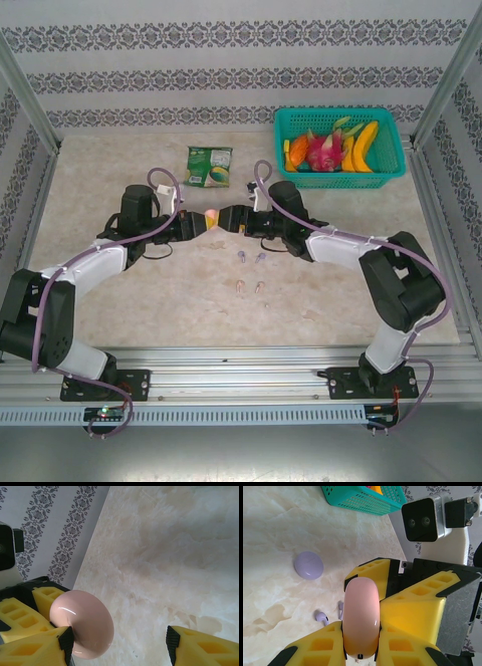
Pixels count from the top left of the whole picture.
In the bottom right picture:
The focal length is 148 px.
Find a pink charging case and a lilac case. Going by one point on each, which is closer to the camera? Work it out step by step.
Pink charging case: pixel (361, 609), depth: about 7.3 cm
Lilac case: pixel (308, 565), depth: about 23.7 cm
Compare the depths: 7.3 < 23.7
Closer to the camera: pink charging case
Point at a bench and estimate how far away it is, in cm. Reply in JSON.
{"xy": [287, 527], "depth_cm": 25.2}
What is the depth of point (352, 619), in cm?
7.3
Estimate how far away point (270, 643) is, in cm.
18.3
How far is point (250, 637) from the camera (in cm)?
16.9
